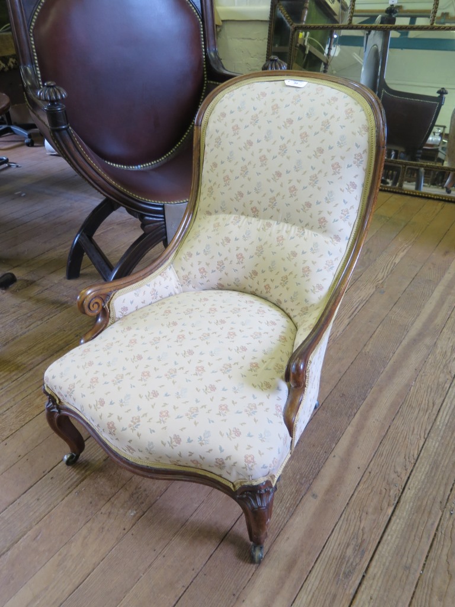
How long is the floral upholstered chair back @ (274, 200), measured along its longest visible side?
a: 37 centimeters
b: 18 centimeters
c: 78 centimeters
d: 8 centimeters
c
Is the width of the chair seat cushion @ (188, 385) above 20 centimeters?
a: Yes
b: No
a
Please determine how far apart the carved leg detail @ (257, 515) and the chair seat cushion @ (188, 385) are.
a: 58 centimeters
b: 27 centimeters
b
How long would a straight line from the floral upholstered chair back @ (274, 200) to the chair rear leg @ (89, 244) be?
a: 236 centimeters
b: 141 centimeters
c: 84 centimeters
c
